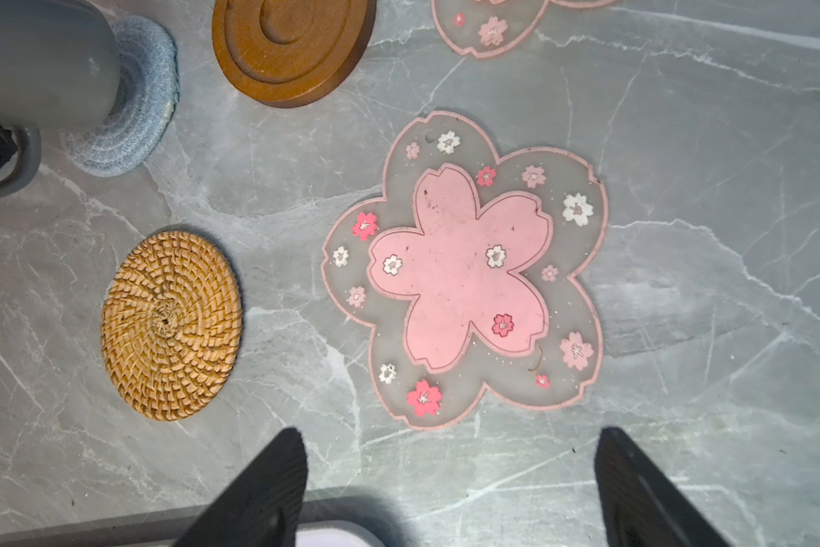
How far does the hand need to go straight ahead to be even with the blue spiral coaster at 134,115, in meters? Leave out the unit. 0.212
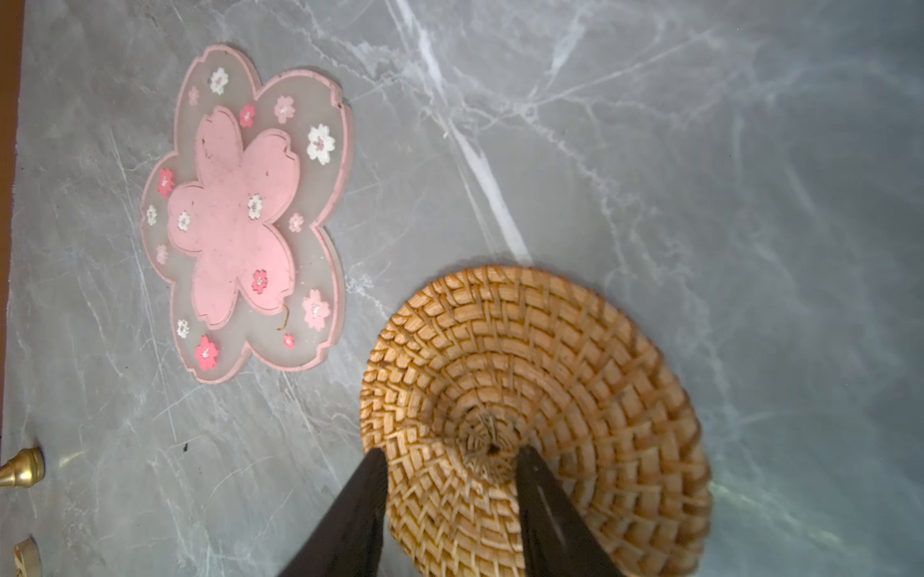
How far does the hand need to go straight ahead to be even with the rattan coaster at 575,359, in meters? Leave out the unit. 0.011
